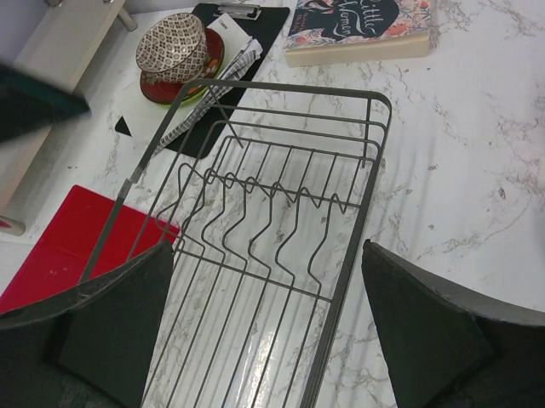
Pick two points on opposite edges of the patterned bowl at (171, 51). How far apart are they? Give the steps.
Physical size: about 10.9 cm
Edge pixels: (137, 47), (206, 47)
Size in the image = 206 - 137 = 69 px
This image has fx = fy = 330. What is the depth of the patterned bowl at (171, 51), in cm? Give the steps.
Distance from the camera = focal length * physical size / size in the image = 330 * 10.9 / 69 = 52.1 cm
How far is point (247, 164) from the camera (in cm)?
46.9
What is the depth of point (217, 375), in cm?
37.2
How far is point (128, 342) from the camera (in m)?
0.103
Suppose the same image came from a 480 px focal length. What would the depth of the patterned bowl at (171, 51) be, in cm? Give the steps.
Distance from the camera = focal length * physical size / size in the image = 480 * 10.9 / 69 = 75.8 cm
